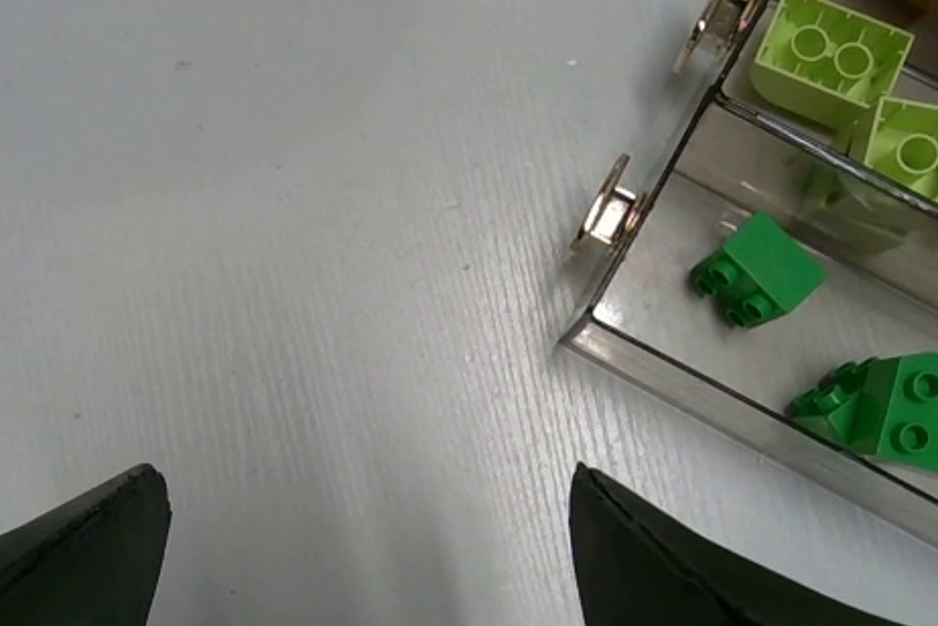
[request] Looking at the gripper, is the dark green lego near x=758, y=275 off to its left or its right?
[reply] Right.
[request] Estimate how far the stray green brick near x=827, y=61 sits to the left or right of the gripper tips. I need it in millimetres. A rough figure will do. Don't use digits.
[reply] Right: one hundred fifty-six millimetres.
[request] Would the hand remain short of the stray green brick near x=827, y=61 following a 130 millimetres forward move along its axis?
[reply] Yes.
